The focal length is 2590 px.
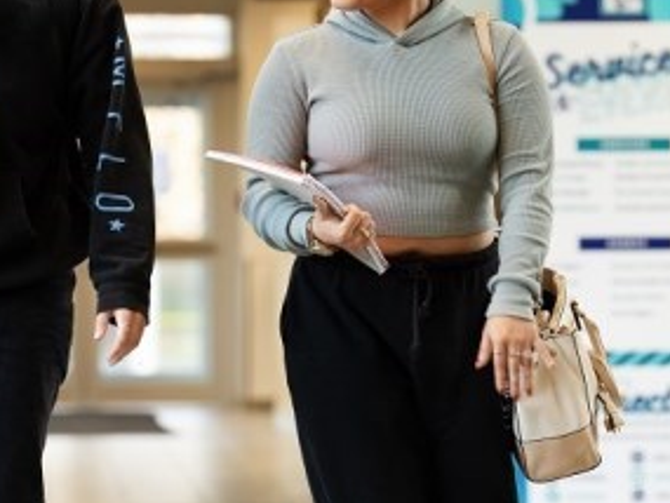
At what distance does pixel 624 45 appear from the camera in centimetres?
844

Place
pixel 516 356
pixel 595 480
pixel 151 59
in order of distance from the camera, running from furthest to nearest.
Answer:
pixel 151 59
pixel 595 480
pixel 516 356

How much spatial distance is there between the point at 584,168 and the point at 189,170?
1166cm

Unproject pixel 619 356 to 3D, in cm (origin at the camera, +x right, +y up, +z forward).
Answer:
(93, -34, 844)

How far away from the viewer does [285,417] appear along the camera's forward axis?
54.5 ft

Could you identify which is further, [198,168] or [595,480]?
[198,168]

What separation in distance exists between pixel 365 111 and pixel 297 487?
7002 millimetres

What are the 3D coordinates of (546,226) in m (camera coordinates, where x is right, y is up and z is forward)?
(0.31, 0.04, 3.82)

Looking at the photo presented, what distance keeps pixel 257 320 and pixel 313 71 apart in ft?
49.1

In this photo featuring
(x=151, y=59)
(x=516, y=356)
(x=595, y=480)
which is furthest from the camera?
(x=151, y=59)

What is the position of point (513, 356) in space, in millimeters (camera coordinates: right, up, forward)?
(257, -151, 3723)

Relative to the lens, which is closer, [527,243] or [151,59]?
[527,243]

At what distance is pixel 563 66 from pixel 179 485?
325 cm

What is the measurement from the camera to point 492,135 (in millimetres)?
3881

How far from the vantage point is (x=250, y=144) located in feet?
12.9

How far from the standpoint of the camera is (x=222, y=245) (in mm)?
19780

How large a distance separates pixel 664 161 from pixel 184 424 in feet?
26.2

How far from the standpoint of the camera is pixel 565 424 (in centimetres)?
375

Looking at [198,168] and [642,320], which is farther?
[198,168]

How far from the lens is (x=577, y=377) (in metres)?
3.79

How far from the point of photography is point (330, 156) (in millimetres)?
3849

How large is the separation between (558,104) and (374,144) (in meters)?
4.63

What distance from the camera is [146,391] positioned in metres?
19.6
